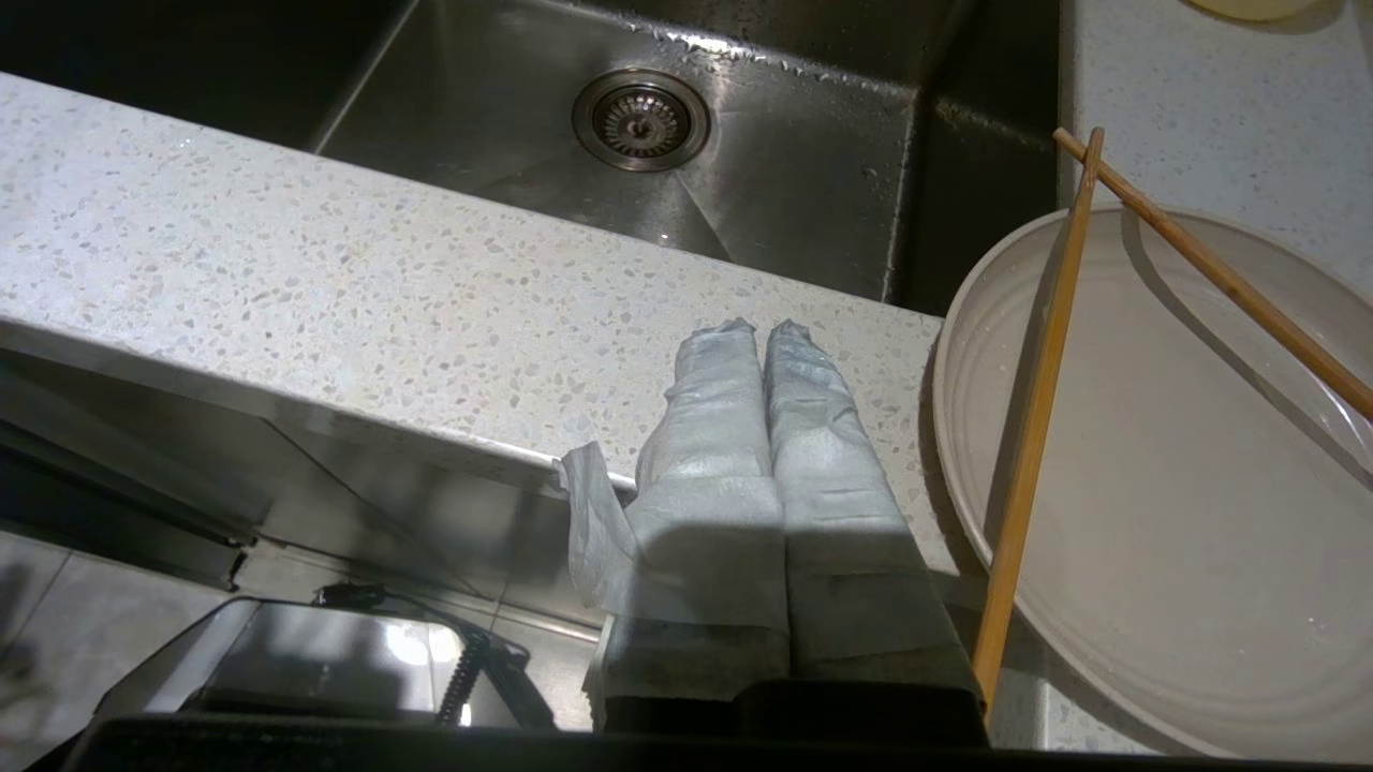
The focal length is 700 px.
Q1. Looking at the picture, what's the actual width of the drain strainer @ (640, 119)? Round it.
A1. roughly 12 cm

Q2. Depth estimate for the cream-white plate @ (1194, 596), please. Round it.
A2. roughly 22 cm

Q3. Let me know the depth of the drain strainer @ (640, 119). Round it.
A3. roughly 59 cm

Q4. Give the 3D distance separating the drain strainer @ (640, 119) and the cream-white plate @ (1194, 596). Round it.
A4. roughly 52 cm

